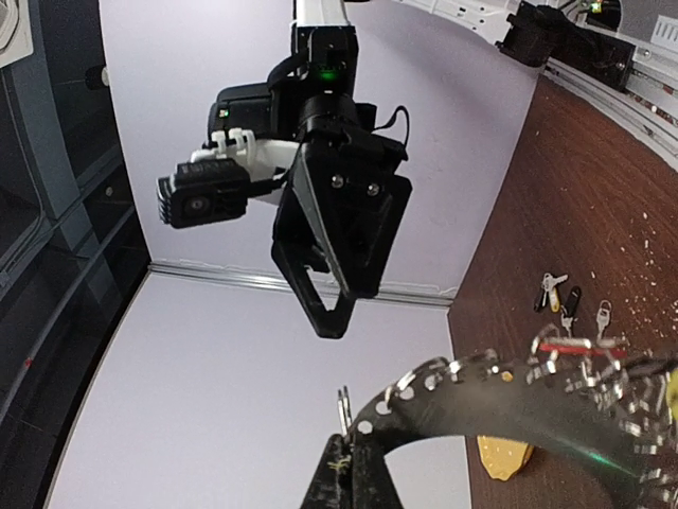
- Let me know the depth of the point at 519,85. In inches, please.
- 23.4 in.
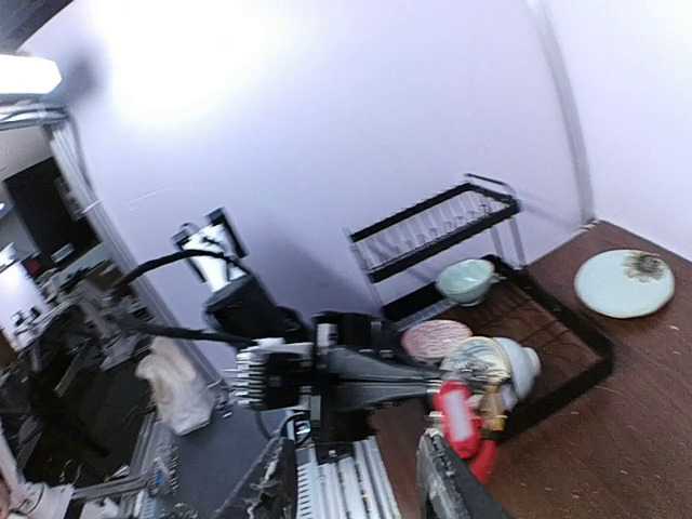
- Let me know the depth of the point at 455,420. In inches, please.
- 7.3 in.
